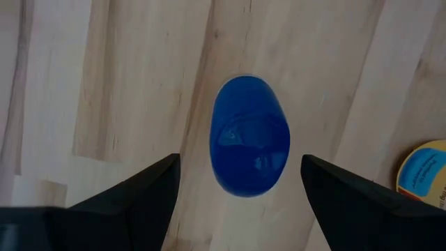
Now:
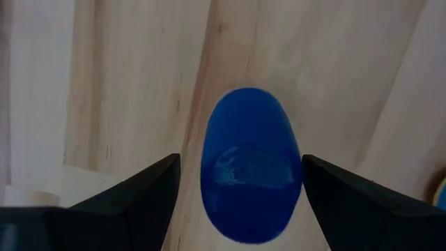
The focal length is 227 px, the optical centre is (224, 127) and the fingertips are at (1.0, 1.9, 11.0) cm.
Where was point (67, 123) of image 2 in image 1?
[78, 116]
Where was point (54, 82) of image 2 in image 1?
[68, 80]
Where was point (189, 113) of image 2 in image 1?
[190, 106]
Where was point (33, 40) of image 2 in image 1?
[50, 42]
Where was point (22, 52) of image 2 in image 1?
[40, 53]
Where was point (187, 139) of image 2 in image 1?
[188, 129]
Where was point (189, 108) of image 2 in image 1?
[190, 101]
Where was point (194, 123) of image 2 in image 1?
[194, 114]
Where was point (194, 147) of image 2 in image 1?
[194, 136]
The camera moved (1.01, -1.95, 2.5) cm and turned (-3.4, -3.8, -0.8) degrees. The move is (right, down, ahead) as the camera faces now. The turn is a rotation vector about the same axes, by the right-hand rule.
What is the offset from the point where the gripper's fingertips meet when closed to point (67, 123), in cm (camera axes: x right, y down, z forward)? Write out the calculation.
Same point in image 1: (78, 116)
Lens distortion: small
With the camera's turn undone = (78, 116) rotated by (3.4, 3.8, 0.8) degrees = (98, 101)
Disparity in x = 98 - 67 = 31 px
Pixels from centre = 98 - 224 = -126 px
Depth = (focal length * move right - pixels from centre * move ahead) / disparity = (227 * 1.01 - (-126) * 2.5) / 31 = (229.27 - (-315)) / 31 = 544.27 / 31 = 17.6 cm
Right of the camera = (x - centre x) * depth / focal length = (67 - 224) * 17.6 / 227 = -12.2 cm
Down from the camera = (y - centre y) * depth / focal length = (123 - 127) * 17.6 / 227 = -0.3 cm
From the fingertips = (right, down, depth) - fingertips = (-12.2, -0.3, 17.6) - (1.0, 1.9, 11.0) = (-13.2, -2.2, 6.6) cm
Between the fingers? no
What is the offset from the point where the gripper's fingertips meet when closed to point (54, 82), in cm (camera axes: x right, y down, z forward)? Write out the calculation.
Same point in image 1: (68, 80)
Lens distortion: small
With the camera's turn undone = (68, 80) rotated by (3.4, 3.8, 0.8) degrees = (88, 66)
Disparity in x = 88 - 54 = 34 px
Pixels from centre = 88 - 224 = -136 px
Depth = (focal length * move right - pixels from centre * move ahead) / disparity = (227 * 1.01 - (-136) * 2.5) / 34 = (229.27 - (-340)) / 34 = 569.27 / 34 = 16.7 cm
Right of the camera ~ -12.7 cm
Down from the camera ~ -3.4 cm
From the fingertips = (right, down, depth) - fingertips = (-12.7, -3.4, 16.7) - (1.0, 1.9, 11.0) = (-13.7, -5.3, 5.7) cm
Between the fingers? no
